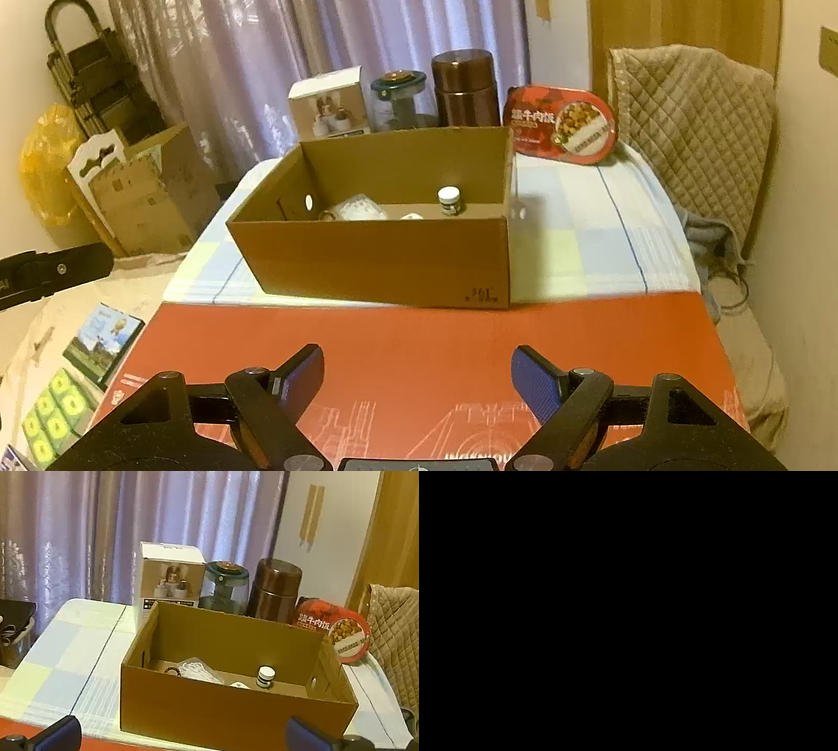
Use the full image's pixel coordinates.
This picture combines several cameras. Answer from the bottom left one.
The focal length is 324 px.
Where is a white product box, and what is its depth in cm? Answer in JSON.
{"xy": [170, 581], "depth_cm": 66.2}
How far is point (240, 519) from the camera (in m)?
1.486
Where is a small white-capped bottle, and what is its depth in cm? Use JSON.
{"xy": [266, 676], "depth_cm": 59.9}
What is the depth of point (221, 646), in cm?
61.3
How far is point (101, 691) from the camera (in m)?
0.545
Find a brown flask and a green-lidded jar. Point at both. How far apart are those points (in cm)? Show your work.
Brown flask: at (277, 591), depth ≈ 69.4 cm
Green-lidded jar: at (226, 584), depth ≈ 68.7 cm
Difference across the image ≈ 11.6 cm
Depth difference = 69.4 - 68.7 = 0.7 cm
Total distance = √(difference across the image² + depth difference²) = √(11.6² + 0.7²) = 11.6 cm
